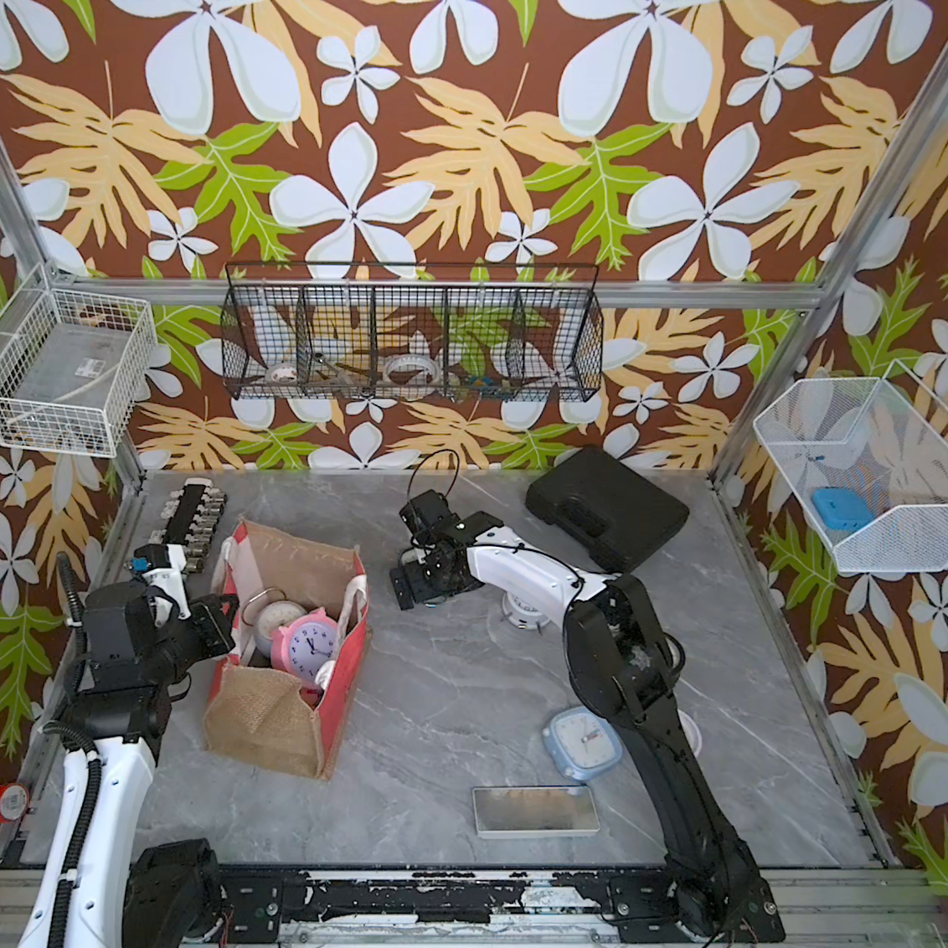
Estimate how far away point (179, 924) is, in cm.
60.4
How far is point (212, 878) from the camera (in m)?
0.69
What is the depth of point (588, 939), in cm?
74.7
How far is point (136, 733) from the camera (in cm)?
53.1
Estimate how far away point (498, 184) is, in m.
0.84
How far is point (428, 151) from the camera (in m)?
0.81
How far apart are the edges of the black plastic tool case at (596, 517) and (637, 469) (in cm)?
14.7
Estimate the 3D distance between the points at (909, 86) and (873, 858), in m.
0.99
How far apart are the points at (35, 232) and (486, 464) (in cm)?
84.3
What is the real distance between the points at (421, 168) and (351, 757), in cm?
81.8
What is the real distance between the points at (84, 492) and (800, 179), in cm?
119.7
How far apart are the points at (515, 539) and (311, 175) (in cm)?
56.2
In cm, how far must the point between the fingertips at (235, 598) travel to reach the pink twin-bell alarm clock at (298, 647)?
11.6
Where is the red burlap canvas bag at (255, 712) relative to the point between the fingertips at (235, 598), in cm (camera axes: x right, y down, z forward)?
3.4, 13.8, -3.4
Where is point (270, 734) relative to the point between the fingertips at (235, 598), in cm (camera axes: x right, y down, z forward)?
5.6, 15.7, -5.8
